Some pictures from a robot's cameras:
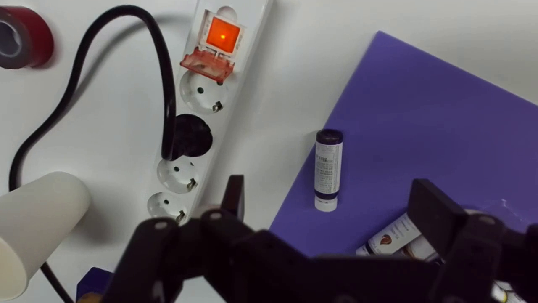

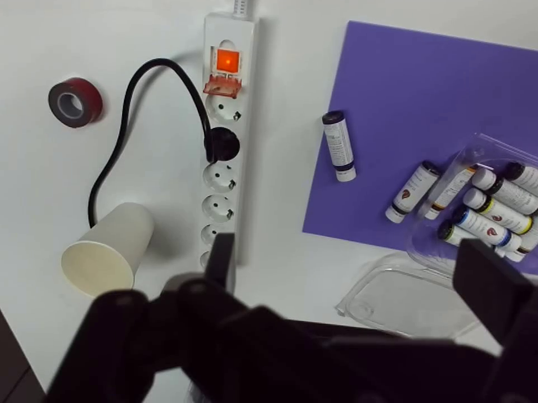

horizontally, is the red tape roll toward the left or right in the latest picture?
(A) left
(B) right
A

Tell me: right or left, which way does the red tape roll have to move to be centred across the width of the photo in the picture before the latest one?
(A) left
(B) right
B

